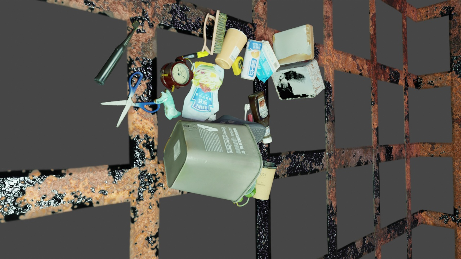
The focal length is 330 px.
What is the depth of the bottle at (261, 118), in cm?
124.7
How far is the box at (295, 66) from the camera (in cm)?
128.4
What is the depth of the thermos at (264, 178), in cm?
121.6
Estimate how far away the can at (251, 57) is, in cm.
115.7
